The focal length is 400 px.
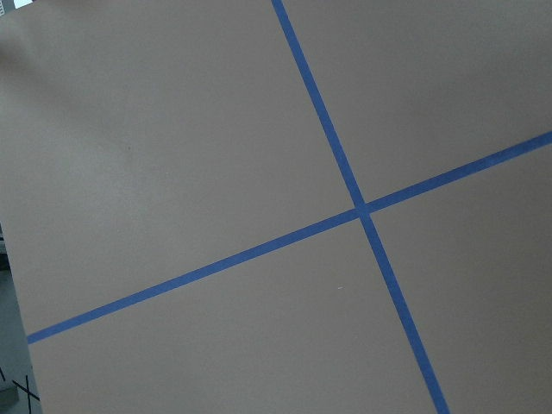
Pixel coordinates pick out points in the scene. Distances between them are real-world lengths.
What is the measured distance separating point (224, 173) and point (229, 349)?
0.571 ft

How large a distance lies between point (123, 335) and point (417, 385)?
0.29 meters

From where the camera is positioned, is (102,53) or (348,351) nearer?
(348,351)

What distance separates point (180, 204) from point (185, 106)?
106mm

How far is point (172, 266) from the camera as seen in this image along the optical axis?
0.41 m

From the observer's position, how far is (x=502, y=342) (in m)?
0.34

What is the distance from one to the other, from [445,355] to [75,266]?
38.2 centimetres

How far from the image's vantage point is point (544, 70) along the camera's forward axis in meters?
0.35

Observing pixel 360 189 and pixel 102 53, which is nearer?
pixel 360 189

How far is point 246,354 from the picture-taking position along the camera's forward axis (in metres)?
0.38

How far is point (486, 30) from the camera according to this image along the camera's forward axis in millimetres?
366

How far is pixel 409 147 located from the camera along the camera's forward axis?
1.215 ft

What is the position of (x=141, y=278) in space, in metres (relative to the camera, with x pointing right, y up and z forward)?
(-0.140, -0.072, 0.418)

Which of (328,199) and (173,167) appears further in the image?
(173,167)

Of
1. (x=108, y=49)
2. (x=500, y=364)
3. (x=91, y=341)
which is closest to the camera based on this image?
(x=500, y=364)

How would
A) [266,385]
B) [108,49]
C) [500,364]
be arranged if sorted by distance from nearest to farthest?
[500,364], [266,385], [108,49]

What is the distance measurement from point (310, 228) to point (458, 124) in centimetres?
16.4

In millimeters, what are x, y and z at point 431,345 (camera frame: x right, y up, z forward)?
(135, -118, 348)

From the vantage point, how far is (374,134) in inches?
14.94

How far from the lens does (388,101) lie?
1.247 ft

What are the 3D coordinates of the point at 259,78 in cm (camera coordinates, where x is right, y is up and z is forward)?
(-1.8, 13.4, 41.4)

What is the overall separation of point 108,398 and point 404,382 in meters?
0.29

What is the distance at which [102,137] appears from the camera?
0.45 m
